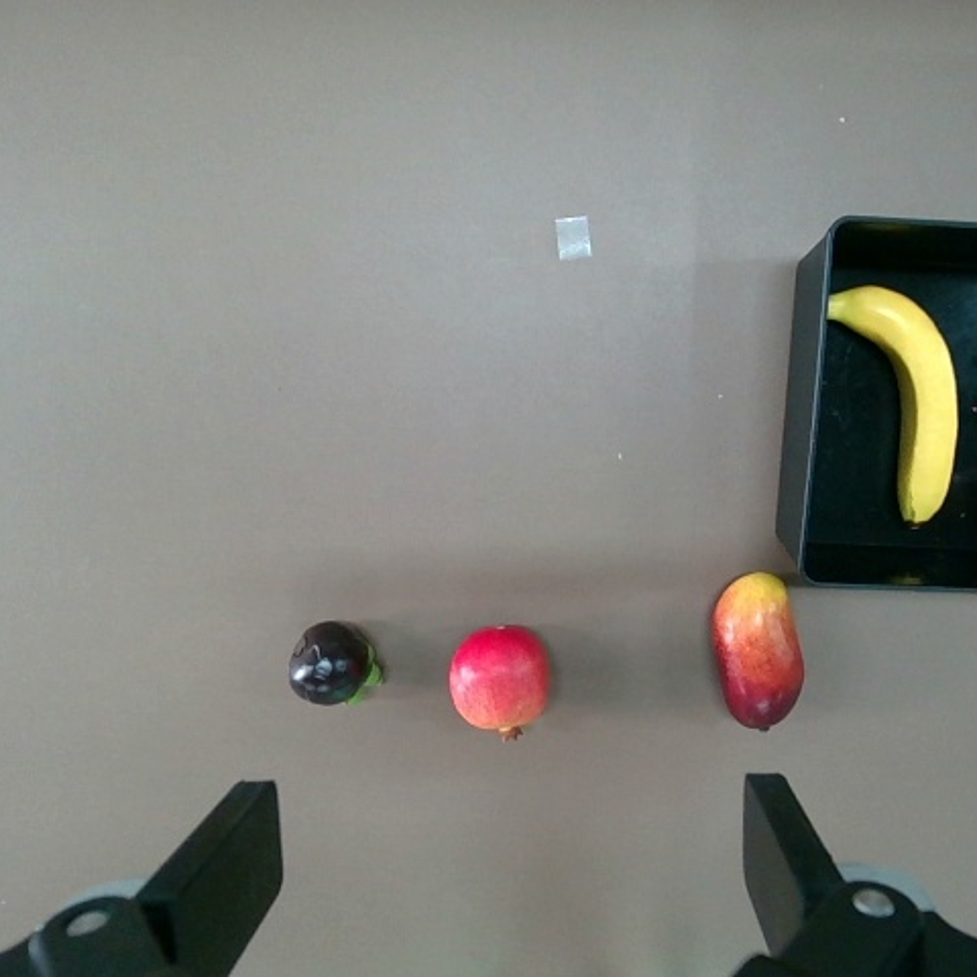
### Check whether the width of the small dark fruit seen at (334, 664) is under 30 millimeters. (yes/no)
No

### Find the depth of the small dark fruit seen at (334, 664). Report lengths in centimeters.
59.0 centimeters

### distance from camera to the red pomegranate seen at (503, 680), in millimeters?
574 millimeters

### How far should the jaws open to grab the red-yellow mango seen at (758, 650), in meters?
0.064 meters

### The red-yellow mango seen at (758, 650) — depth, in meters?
0.586 meters

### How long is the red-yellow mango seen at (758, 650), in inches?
4.4 inches

